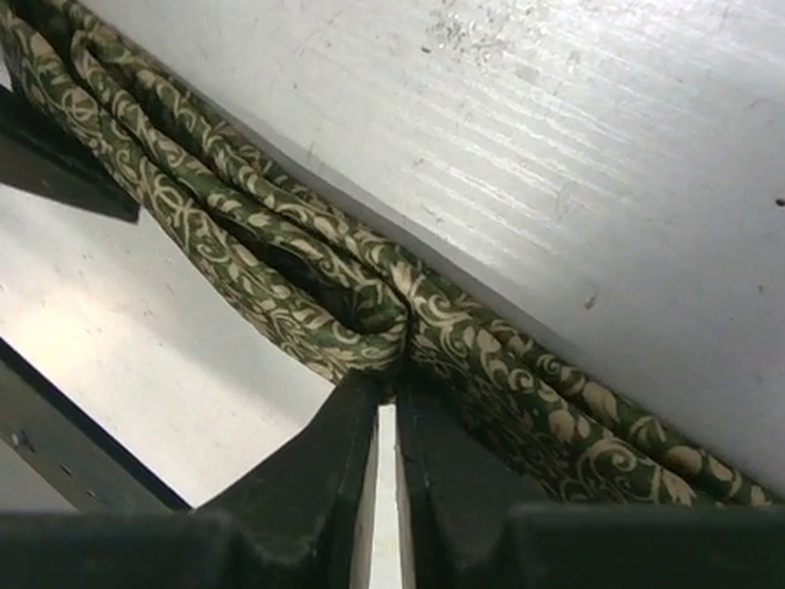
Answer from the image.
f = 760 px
TCP to the fabric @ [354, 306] along tool axis	0.5 cm.
lateral gap from the gripper to the fabric	Left: 0.6 cm.
